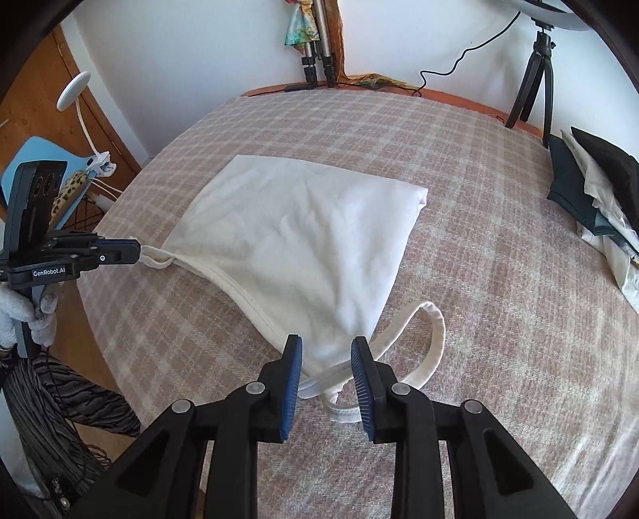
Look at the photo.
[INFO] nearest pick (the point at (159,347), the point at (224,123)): point at (159,347)
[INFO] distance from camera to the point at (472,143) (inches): 9.0
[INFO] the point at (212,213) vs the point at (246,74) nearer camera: point at (212,213)
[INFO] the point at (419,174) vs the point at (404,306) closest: point at (404,306)
